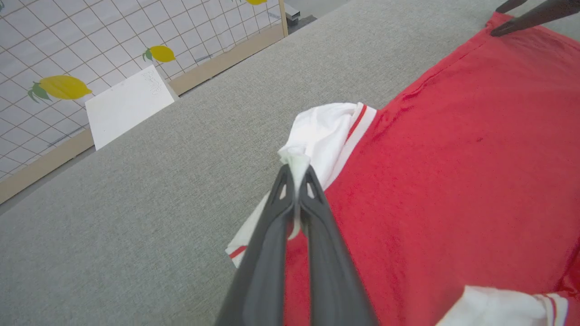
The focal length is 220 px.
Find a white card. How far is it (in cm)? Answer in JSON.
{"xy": [129, 103], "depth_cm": 58.3}
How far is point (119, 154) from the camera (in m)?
0.237
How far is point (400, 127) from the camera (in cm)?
19.7
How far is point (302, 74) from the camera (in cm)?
25.0
